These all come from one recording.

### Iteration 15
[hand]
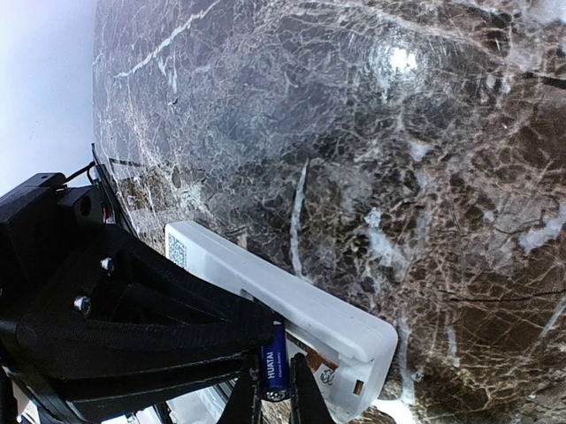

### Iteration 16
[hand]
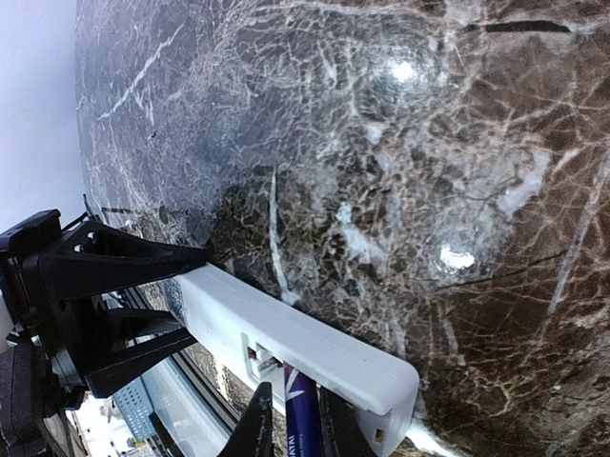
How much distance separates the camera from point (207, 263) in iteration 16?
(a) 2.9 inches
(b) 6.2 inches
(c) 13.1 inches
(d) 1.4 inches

(b) 6.2 inches


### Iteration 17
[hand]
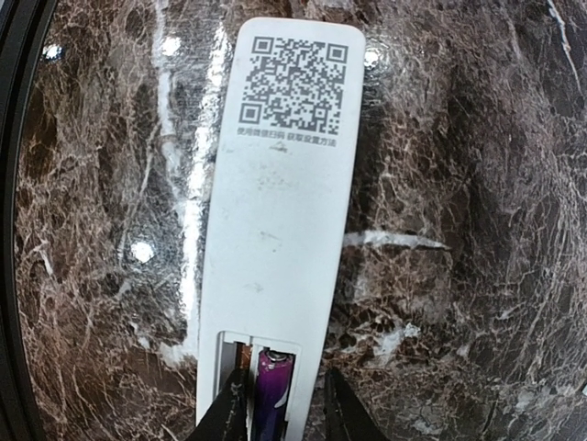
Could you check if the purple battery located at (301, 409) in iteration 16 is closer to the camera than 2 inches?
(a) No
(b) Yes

(a) No

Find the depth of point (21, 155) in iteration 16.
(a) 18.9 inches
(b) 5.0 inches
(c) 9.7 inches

(a) 18.9 inches

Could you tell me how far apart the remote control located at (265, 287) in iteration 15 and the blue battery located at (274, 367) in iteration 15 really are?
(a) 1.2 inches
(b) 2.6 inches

(a) 1.2 inches

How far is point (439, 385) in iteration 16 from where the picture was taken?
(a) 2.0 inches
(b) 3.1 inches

(b) 3.1 inches

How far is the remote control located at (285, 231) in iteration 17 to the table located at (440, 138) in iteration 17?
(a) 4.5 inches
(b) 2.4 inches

(b) 2.4 inches

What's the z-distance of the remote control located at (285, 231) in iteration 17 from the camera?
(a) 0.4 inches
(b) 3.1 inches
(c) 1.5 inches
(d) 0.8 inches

(b) 3.1 inches

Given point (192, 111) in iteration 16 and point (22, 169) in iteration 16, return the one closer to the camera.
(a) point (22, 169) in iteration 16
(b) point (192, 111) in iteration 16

(b) point (192, 111) in iteration 16

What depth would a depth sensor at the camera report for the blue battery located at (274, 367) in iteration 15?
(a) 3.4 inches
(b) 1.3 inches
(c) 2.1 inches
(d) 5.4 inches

(a) 3.4 inches

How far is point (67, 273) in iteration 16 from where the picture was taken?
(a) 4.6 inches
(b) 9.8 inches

(a) 4.6 inches

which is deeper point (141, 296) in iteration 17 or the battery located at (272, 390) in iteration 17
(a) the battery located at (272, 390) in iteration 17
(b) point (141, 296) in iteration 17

(b) point (141, 296) in iteration 17

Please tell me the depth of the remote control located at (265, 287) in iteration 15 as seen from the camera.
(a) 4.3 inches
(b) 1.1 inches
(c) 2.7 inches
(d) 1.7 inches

(a) 4.3 inches

